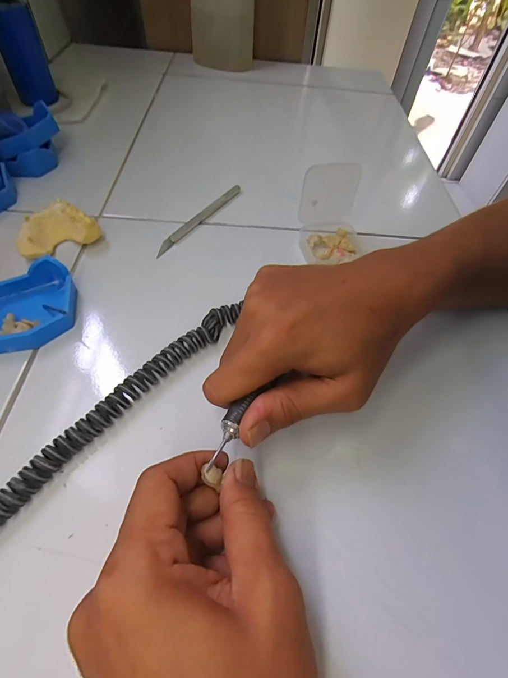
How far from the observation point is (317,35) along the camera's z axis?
4.561 feet

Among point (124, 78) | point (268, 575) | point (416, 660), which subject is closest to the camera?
point (268, 575)

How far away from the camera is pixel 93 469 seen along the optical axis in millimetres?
214

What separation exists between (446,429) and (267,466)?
131 millimetres

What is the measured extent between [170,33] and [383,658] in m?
0.878

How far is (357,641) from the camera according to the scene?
175 millimetres

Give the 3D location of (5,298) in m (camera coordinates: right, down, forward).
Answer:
(-0.202, -0.033, 0.282)

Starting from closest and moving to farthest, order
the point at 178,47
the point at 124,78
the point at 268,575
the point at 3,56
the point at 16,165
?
the point at 268,575, the point at 16,165, the point at 3,56, the point at 124,78, the point at 178,47

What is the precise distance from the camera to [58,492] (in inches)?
8.11

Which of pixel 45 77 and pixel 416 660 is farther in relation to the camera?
pixel 45 77

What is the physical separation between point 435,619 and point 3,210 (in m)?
0.476

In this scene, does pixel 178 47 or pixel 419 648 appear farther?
pixel 178 47

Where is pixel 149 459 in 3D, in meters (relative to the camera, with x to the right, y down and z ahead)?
(-0.066, 0.077, 0.220)

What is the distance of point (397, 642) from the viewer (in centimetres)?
17.5

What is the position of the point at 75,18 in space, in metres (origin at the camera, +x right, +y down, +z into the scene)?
(-0.324, -0.583, 0.631)

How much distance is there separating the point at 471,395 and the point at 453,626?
0.481 feet

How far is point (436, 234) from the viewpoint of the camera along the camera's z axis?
27.3 cm

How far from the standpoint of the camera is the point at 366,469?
224 mm

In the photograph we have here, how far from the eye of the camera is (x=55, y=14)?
0.629 m

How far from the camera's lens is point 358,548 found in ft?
0.654

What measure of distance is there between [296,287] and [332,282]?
0.023 metres

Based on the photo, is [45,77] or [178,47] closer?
[45,77]

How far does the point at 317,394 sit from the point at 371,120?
71.3 centimetres
